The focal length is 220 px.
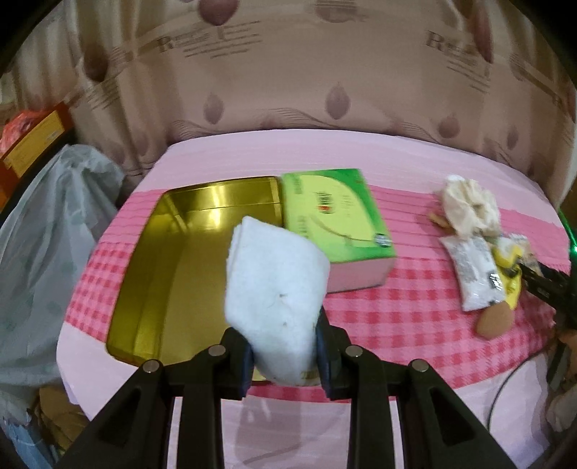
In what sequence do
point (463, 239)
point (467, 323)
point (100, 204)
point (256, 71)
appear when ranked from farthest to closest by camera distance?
1. point (100, 204)
2. point (256, 71)
3. point (463, 239)
4. point (467, 323)

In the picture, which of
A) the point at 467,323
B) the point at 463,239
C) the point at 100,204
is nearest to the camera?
the point at 467,323

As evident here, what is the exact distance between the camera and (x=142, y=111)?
37.7 cm

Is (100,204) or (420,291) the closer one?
(420,291)

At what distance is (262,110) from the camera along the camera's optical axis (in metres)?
0.441

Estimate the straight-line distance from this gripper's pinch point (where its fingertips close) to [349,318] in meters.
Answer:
0.113

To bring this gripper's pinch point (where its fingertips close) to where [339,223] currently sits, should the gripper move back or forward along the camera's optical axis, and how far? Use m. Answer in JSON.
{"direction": "forward", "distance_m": 0.075}

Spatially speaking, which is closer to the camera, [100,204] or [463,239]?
[463,239]

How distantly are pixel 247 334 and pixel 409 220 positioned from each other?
288 millimetres

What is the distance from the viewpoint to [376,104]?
38.0 centimetres

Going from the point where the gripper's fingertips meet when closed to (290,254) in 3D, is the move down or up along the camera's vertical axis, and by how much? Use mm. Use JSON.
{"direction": "up", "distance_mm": 32}

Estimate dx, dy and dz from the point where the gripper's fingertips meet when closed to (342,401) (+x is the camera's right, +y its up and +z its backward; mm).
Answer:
(53, -103, -30)

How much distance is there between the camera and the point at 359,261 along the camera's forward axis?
183 millimetres

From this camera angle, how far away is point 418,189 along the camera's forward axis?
0.326 meters

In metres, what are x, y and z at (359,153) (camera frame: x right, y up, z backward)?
(0.152, 0.193, -0.398)

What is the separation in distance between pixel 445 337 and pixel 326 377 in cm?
20.5

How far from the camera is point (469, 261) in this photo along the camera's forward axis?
18.6cm

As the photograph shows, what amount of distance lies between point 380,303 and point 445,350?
0.326 feet

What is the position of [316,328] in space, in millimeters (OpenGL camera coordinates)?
(16, -39, -102)

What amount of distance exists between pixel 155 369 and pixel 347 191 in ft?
0.766

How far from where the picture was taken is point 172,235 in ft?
0.990

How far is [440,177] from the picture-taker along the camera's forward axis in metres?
0.348

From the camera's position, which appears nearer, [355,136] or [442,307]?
[442,307]

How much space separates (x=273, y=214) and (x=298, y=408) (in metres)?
0.244

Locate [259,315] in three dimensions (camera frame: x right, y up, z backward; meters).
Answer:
(-0.012, -0.032, -0.102)

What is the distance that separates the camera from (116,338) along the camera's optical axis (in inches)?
6.60

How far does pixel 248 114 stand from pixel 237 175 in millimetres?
199
